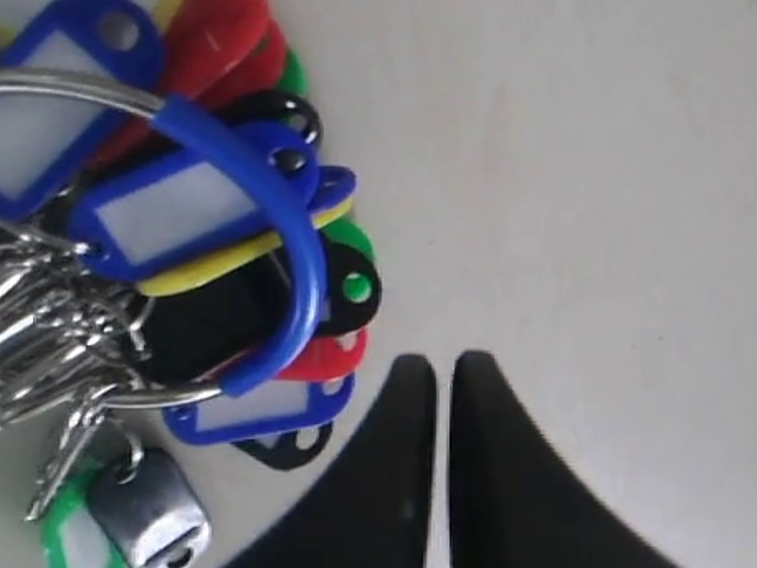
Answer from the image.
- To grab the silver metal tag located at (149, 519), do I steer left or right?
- Left
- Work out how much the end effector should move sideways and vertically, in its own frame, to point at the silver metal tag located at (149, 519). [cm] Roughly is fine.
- Left: 7 cm; down: 7 cm
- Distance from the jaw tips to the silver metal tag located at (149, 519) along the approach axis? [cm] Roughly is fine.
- 5 cm
